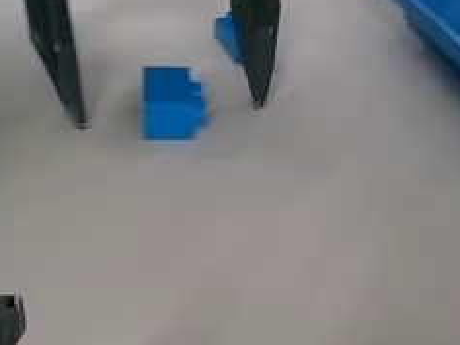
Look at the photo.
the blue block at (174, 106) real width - 2.2cm.
